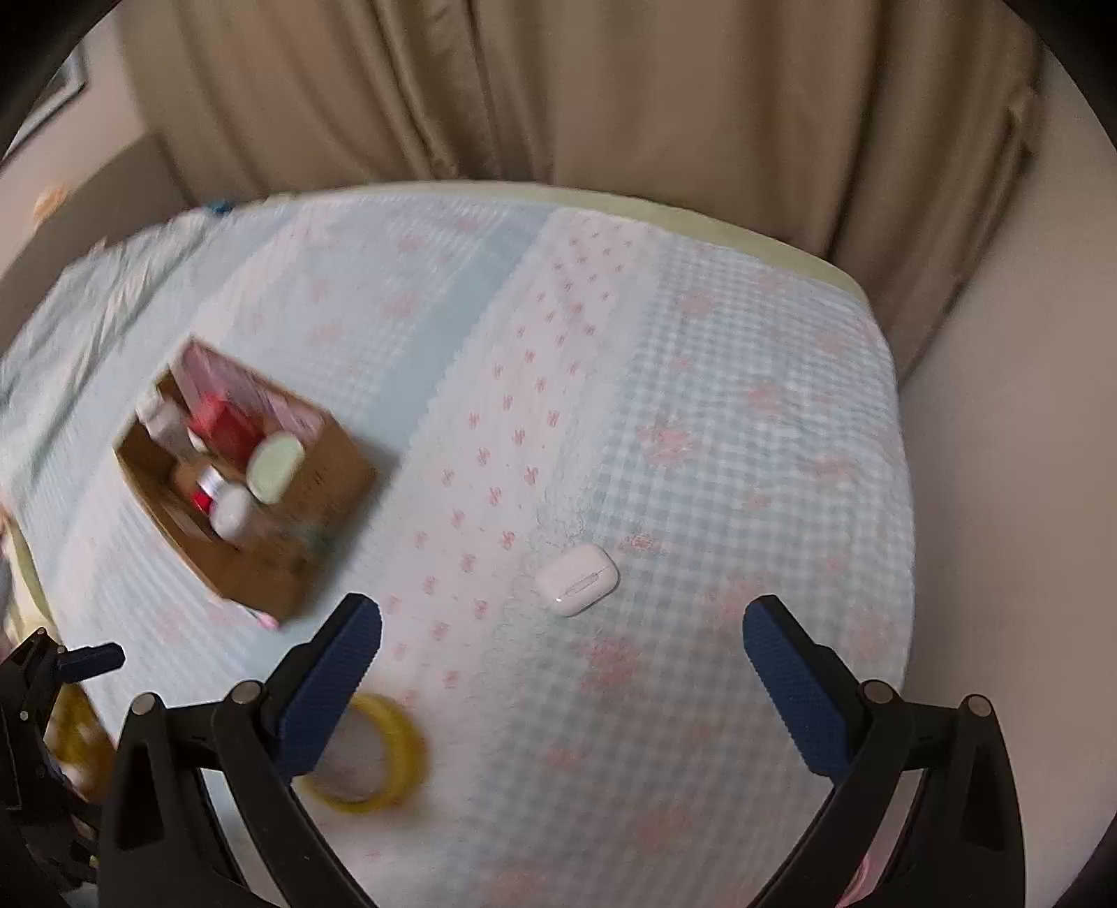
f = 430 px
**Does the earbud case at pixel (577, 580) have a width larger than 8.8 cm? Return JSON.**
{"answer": false}

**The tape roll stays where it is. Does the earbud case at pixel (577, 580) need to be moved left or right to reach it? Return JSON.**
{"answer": "left"}

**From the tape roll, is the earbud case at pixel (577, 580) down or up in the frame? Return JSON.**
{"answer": "up"}

